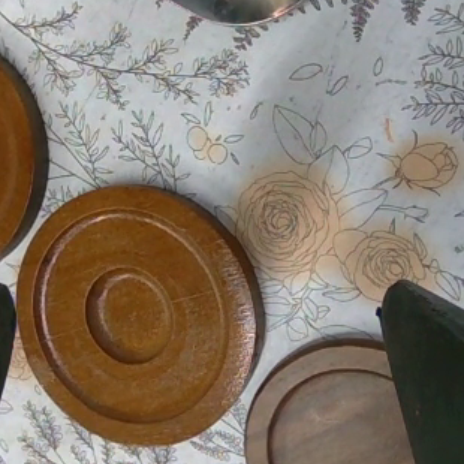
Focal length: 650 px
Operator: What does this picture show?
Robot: Brown wooden coaster-like discs lie on a white surface printed with flowers and leafy sprigs, with dark gripper fingers at the left and right edges and part of a shiny metallic object at the top.
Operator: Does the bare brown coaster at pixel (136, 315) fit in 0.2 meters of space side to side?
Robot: yes
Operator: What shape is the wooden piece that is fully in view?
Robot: Round, like a disc
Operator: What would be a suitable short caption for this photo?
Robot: Round wooden pieces rest on a floral-patterned surface.
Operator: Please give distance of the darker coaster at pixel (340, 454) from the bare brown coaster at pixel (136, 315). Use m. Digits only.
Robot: 0.097
